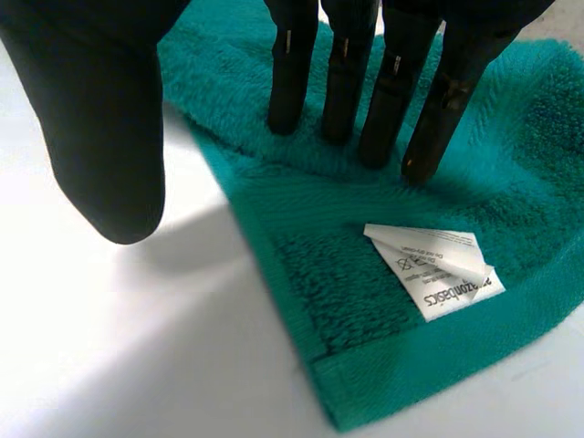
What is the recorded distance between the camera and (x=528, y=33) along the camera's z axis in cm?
54.1

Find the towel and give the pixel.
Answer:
(365,292)

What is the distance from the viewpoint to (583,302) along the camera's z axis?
0.154 meters

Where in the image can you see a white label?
(436, 268)
